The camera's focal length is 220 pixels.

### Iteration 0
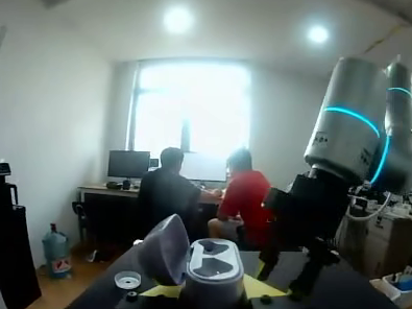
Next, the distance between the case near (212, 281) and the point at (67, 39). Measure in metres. 2.66

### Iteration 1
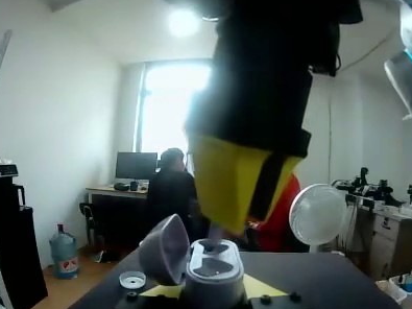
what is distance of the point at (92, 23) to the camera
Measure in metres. 1.87

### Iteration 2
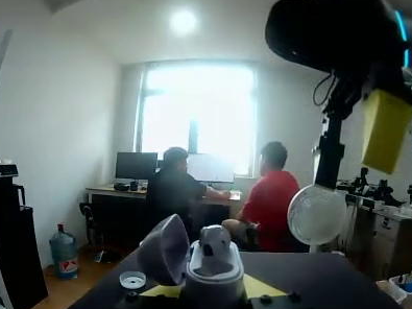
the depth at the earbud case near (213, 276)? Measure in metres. 0.08
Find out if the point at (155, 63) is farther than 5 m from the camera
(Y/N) N.
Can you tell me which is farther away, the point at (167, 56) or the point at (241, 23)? point at (167, 56)

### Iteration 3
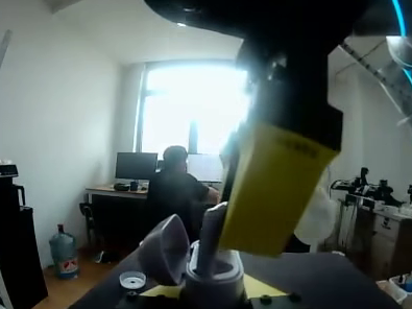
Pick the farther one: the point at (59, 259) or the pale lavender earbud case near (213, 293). point at (59, 259)
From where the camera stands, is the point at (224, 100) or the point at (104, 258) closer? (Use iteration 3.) point at (104, 258)

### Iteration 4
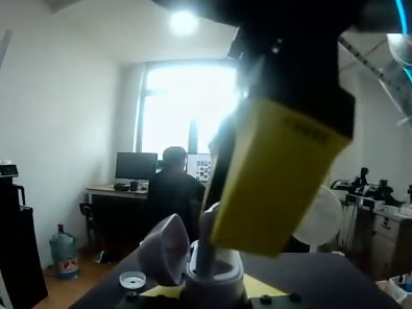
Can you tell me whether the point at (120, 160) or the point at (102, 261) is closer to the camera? point at (102, 261)
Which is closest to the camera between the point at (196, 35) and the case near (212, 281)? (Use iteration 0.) case near (212, 281)
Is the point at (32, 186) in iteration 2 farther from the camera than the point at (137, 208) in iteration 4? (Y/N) N.
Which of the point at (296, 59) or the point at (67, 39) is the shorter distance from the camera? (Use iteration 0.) point at (67, 39)
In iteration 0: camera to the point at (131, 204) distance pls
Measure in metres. 2.30
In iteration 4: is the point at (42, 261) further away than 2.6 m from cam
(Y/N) N.
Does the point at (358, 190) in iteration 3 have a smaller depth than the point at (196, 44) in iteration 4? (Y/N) Y.
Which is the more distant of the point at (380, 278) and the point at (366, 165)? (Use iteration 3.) point at (366, 165)
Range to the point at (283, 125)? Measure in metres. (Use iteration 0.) 2.76
